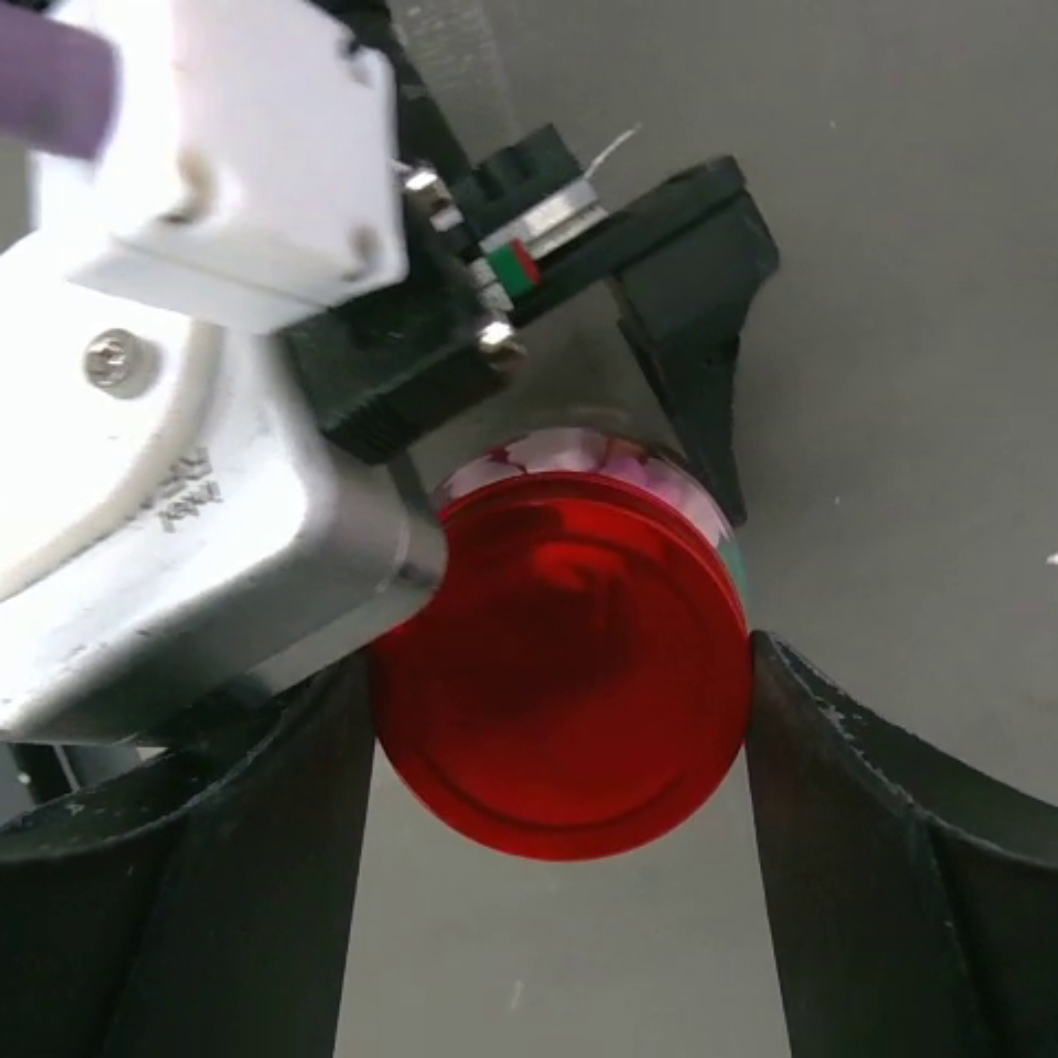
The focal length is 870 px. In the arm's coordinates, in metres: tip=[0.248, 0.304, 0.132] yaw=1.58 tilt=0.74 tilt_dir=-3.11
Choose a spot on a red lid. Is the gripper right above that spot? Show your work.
Red lid: pixel (560, 704)
Going straight down, the gripper lands at: (566, 653)
Error right in the picture: about 0.000 m
Error up in the picture: about -0.005 m
Picture right, in the arm's axes = (cos(yaw), sin(yaw)) = (cos(1.58), sin(1.58)) = (-0.009, 1.000)
Picture up, in the arm's axes = (-sin(yaw), cos(yaw)) = (-1.000, -0.009)
Move = error right * picture right + error up * picture up = 0.000 * (-0.009, 1.000) + (-0.005) * (-1.000, -0.009) = (0.005, 0.000) m
Target = tip + move = (0.248, 0.304) + (0.005, 0.000) = (0.253, 0.304) m
Distance to move = sqrt(0.005^2 + 0.000^2) = 0.005 m
Lined up (within 0.02 m)? 0.005 < 0.02, so yes
